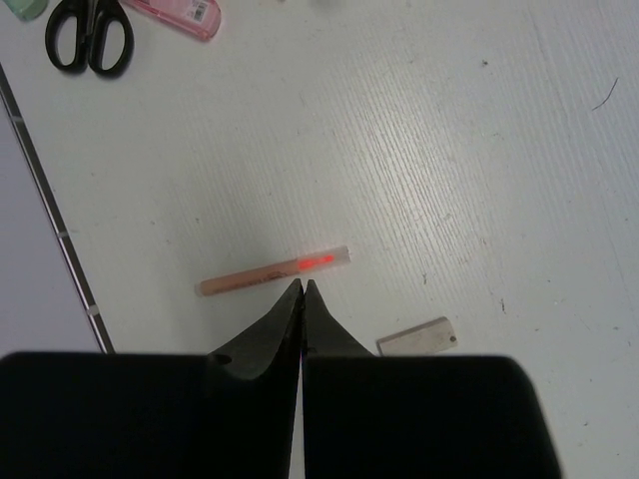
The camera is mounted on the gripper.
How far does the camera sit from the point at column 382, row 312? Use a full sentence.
Along the camera's viewing axis, the point at column 382, row 312 is 295 millimetres out.

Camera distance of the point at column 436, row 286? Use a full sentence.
From the viewpoint of this photo, the point at column 436, row 286 is 292 millimetres away.

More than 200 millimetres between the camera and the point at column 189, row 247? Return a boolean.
true

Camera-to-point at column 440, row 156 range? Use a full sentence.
Looking through the camera, the point at column 440, row 156 is about 286 millimetres away.

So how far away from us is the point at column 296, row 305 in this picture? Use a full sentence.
The point at column 296, row 305 has a depth from the camera of 118 millimetres.

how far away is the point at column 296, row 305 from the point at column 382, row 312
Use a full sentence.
The actual distance between the point at column 382, row 312 and the point at column 296, row 305 is close to 188 millimetres.

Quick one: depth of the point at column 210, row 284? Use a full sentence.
The camera is separated from the point at column 210, row 284 by 298 millimetres.

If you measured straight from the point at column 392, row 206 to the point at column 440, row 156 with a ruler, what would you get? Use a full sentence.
A straight line from the point at column 392, row 206 to the point at column 440, row 156 would be 50 millimetres long.

